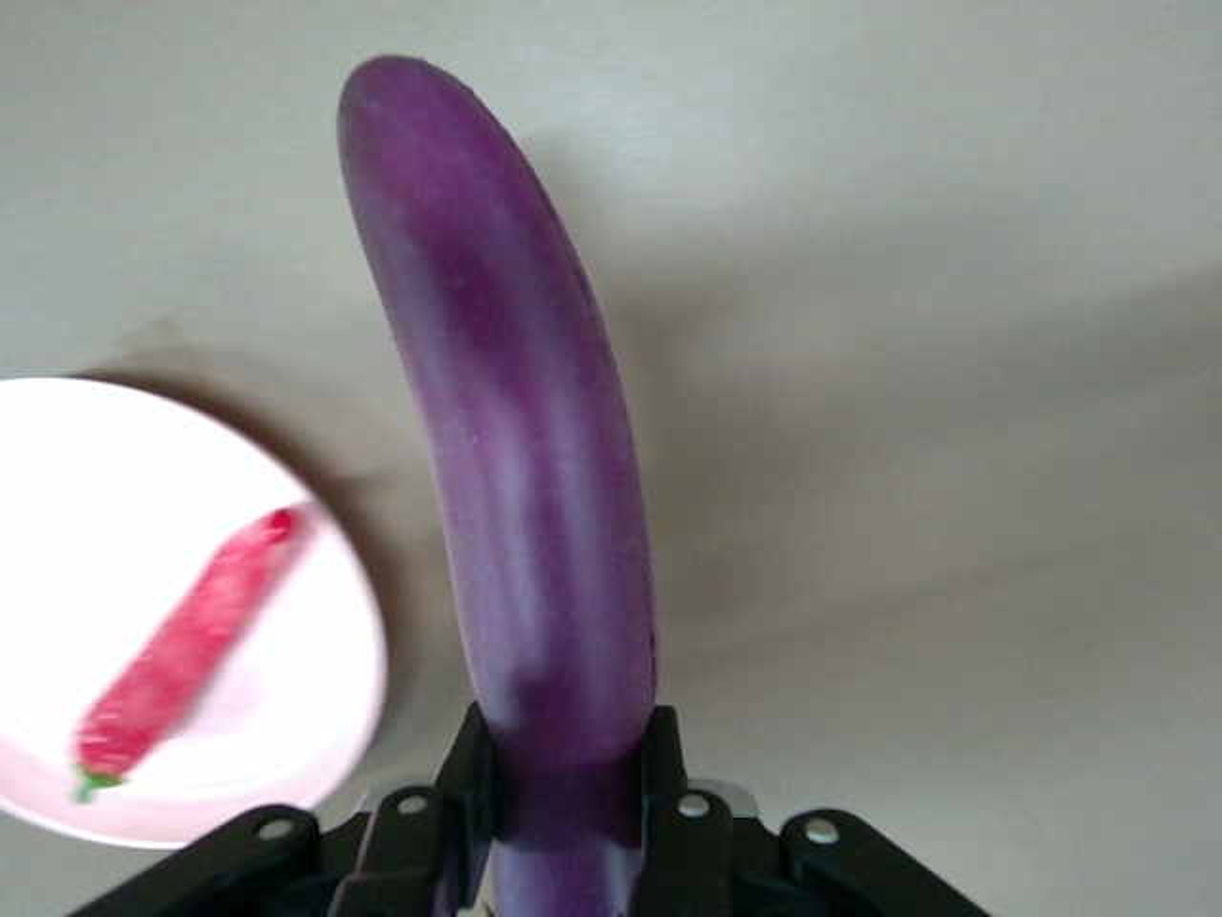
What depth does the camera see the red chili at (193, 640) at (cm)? About 27.8 cm
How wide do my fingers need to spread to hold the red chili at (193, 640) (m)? About 0.026 m
